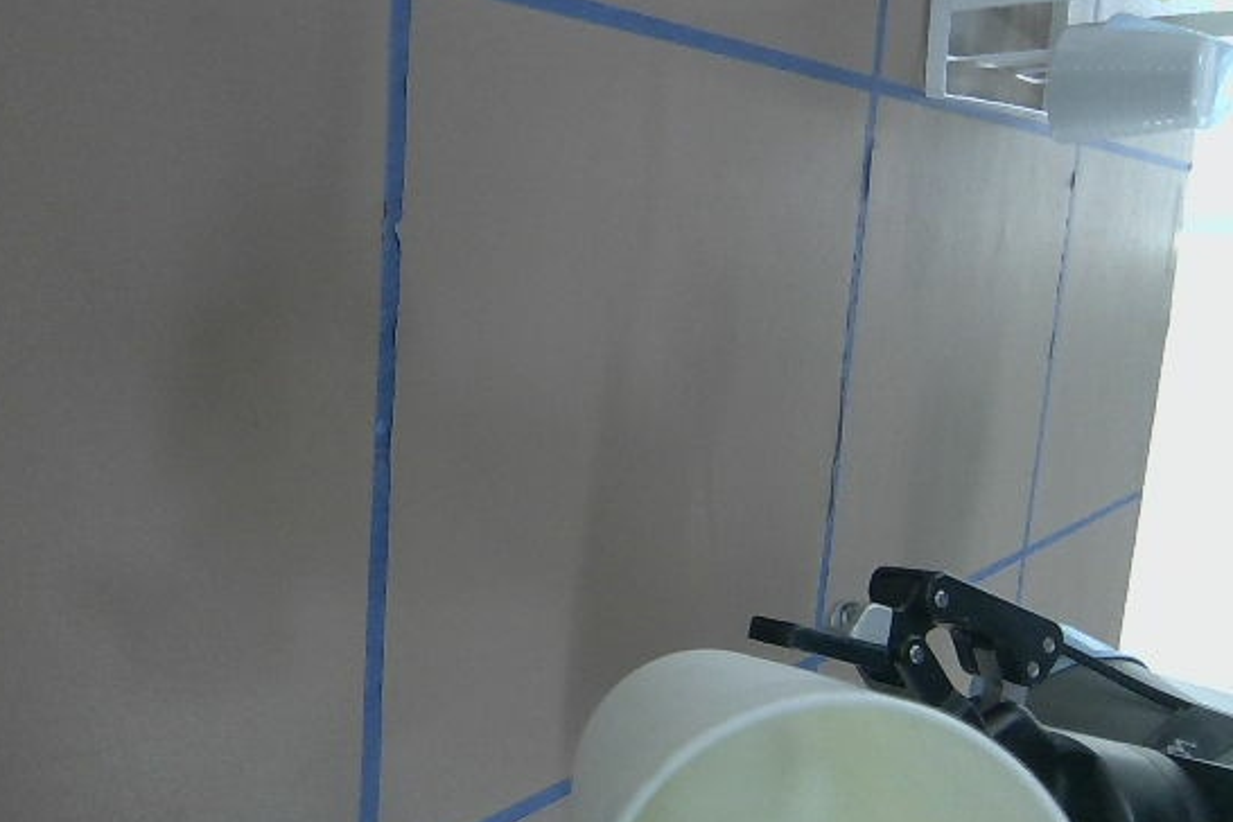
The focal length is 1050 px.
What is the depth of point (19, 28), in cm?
31.4
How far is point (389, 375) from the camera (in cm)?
43.3
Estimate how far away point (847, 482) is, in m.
0.73
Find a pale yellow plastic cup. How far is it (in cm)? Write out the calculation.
Pixel: (748, 789)
Edges: (574, 784), (1037, 784)
Apparent size = 1037 - 574 = 463 px
Real size ≈ 9.6 cm
Depth = focal length * real size / apparent size = 1050 * 9.6 / 463 = 21.8 cm
